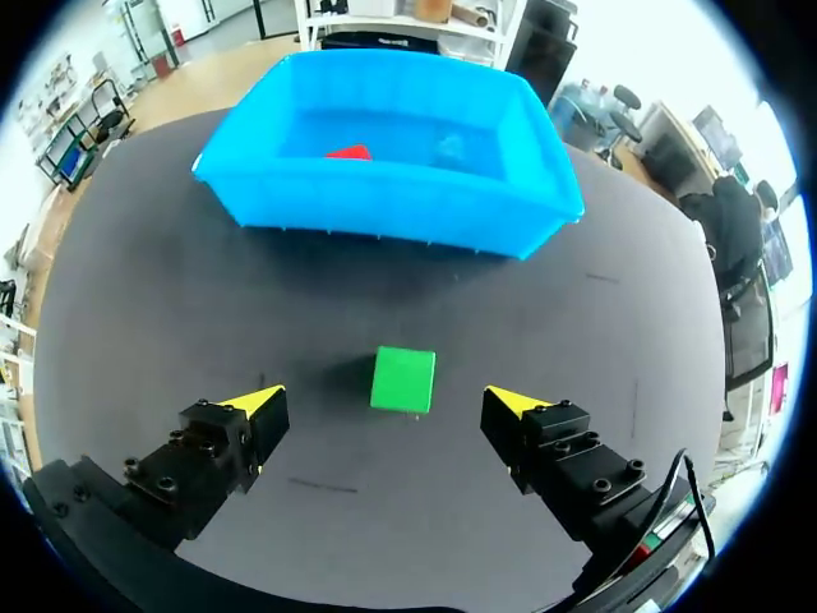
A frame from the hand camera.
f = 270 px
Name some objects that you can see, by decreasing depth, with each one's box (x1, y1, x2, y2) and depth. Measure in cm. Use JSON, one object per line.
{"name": "blue plastic bin", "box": [193, 50, 583, 259], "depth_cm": 21.0}
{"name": "red block", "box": [326, 144, 371, 161], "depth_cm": 16.3}
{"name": "green cube", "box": [370, 346, 435, 414], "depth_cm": 12.8}

